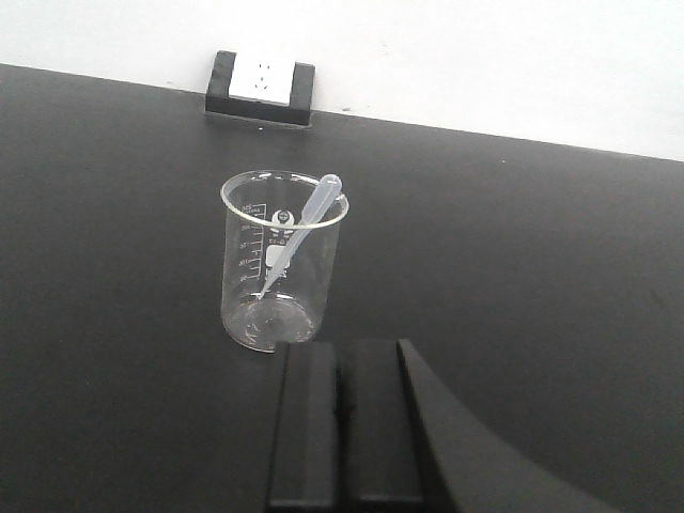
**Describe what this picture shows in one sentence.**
A clear beaker with a whitish dropper pipette in it stands on a dark tabletop, with a power outlet behind it and the gripper's dark jaws in the foreground.

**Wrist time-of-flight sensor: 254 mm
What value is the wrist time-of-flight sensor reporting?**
254 mm

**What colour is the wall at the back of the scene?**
White

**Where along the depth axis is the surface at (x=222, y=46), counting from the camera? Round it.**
It's 78 cm away.

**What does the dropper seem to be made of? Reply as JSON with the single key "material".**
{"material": "plastic"}

